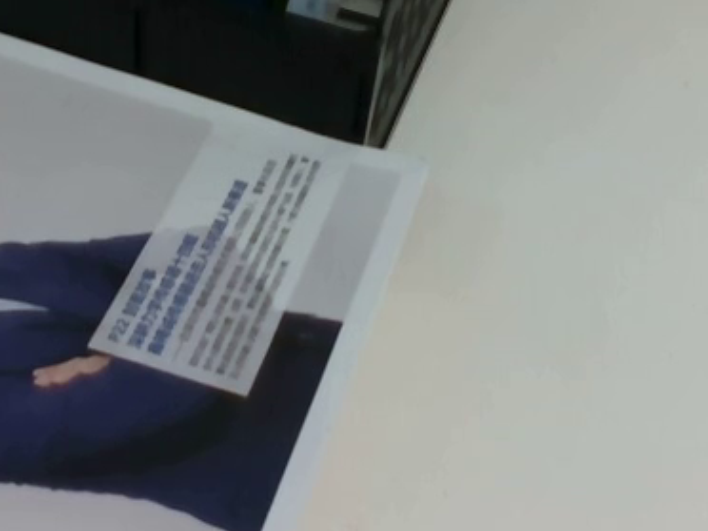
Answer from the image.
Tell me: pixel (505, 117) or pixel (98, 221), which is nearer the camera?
Pixel (98, 221)

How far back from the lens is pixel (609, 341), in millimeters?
440 mm

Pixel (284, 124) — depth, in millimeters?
425 mm

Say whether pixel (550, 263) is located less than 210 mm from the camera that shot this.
No

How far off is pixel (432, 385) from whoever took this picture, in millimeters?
415 mm

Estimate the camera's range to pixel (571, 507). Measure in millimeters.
387 mm

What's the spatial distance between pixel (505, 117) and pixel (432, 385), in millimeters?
161 mm

